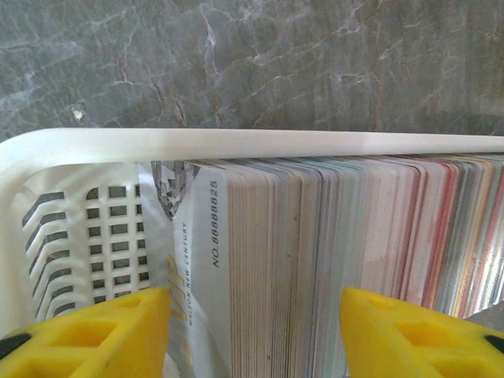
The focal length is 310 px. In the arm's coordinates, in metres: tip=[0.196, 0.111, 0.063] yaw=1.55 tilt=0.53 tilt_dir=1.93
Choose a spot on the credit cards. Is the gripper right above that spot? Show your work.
Credit cards: at (315, 261)
Going straight down, the gripper lands at: (256, 302)
Error right in the picture ≈ 0.018 m
Error up in the picture ≈ 0.011 m
Picture right, in the arm's axes = (cos(yaw), sin(yaw)) = (cos(1.55), sin(1.55)) = (0.021, 1.000)
Picture up, in the arm's axes = (-sin(yaw), cos(yaw)) = (-1.000, 0.021)
Move = error right × picture right + error up × picture up = 0.018 × (0.021, 1.000) + 0.011 × (-1.000, 0.021) = (-0.011, 0.018) m
New position = tip + move = (0.196, 0.111) + (-0.011, 0.018) = (0.185, 0.129) m
Distance to move = √((-0.011)² + 0.018²) = 0.021 m
Lined up (within 0.02 m)? 0.021 ≥ 0.02, so no
